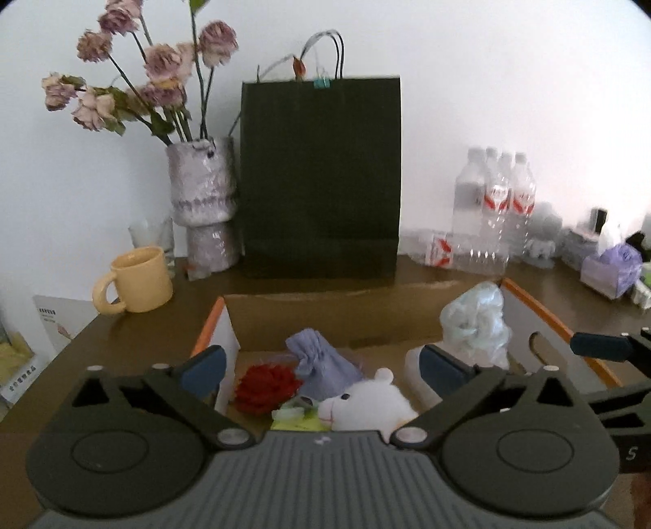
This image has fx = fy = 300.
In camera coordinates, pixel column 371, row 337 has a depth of 13.3in.
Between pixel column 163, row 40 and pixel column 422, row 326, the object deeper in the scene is pixel column 163, row 40.
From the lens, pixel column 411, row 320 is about 13.1in away.
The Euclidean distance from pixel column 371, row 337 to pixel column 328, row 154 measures 11.0in.
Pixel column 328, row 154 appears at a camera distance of 17.4in.
